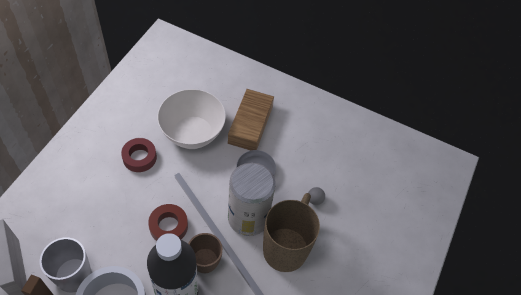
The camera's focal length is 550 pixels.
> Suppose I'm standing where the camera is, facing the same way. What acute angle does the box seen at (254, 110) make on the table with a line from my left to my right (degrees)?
73
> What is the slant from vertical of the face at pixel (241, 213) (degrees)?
0
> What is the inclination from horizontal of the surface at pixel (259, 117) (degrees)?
0
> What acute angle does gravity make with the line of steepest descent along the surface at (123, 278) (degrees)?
0
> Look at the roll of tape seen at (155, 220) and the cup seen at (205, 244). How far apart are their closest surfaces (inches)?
1.1
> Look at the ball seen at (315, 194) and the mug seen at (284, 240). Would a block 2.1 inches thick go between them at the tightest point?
No.
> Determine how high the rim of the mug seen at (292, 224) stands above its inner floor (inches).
3.6
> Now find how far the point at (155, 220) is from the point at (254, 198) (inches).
7.1
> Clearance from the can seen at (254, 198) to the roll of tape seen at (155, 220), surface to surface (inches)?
2.5
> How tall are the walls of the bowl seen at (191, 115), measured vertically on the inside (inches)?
1.9
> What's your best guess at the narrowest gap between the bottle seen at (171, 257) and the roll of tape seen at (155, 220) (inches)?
1.7
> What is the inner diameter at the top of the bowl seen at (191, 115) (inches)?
4.3
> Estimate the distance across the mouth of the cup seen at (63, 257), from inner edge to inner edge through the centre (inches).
2.2
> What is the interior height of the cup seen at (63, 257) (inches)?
2.6
